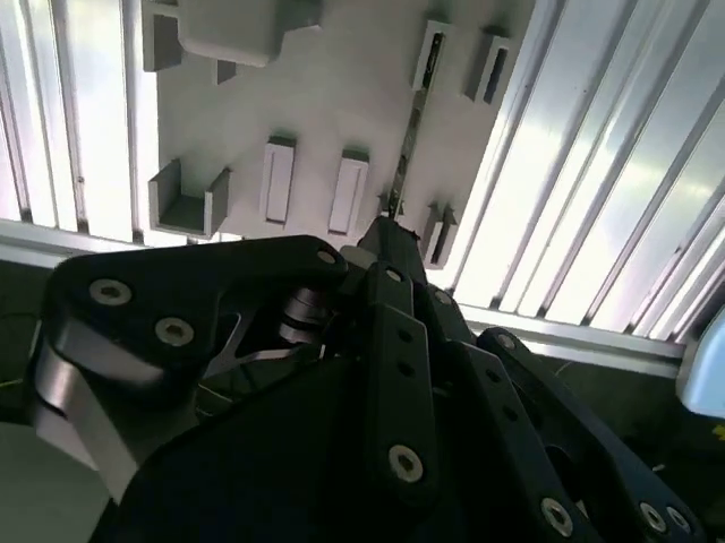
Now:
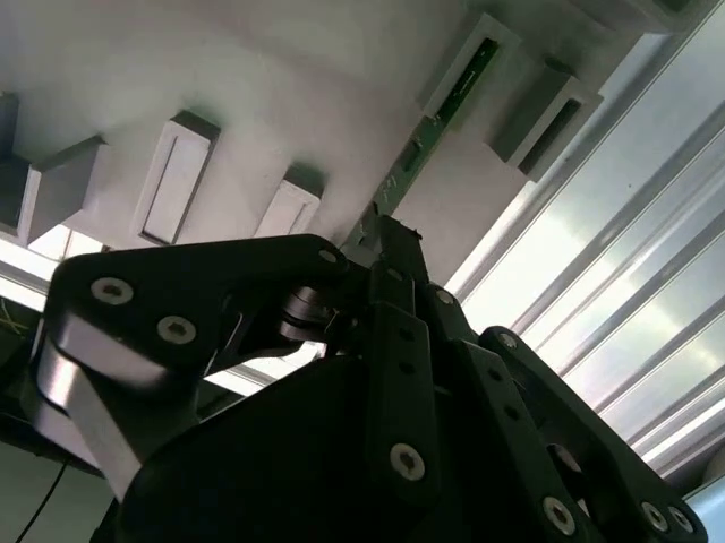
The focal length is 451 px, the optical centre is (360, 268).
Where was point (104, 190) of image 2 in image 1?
[237, 201]
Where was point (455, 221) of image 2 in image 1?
[461, 150]
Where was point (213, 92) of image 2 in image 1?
[286, 119]
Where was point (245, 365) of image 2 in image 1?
hidden
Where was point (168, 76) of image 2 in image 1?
[258, 119]
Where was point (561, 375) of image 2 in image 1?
[582, 241]
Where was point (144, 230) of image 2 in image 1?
[267, 217]
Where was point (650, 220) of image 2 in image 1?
[602, 105]
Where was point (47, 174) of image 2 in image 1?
[214, 193]
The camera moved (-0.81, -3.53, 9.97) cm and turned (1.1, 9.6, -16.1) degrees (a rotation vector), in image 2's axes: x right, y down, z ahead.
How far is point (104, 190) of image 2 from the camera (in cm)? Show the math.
In image 1: (237, 201)
Lens distortion: small
With the camera's turn undone = (237, 201) rotated by (-1.1, -9.6, 16.1) degrees = (177, 162)
Shift in x = 177 - 104 = 73 px
Pixels from centre = 177 - 360 = -183 px
Depth = (focal length * move right - pixels from centre * move ahead) / shift = (451 * (-0.81) - (-183) * 9.97) / 73 = (-365.31 - (-1824.51)) / 73 = 1459.2 / 73 = 20.0 cm
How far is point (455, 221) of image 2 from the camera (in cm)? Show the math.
In image 1: (461, 150)
Lens distortion: small
With the camera's turn undone = (461, 150) rotated by (-1.1, -9.6, 16.1) degrees = (411, 183)
Shift in x = 411 - 455 = -44 px
Pixels from centre = 411 - 360 = 51 px
Depth = (focal length * move right - pixels from centre * move ahead) / shift = (451 * (-0.81) - 51 * 9.97) / (-44) = (-365.31 - 508.47) / (-44) = -873.78 / (-44) = 19.9 cm
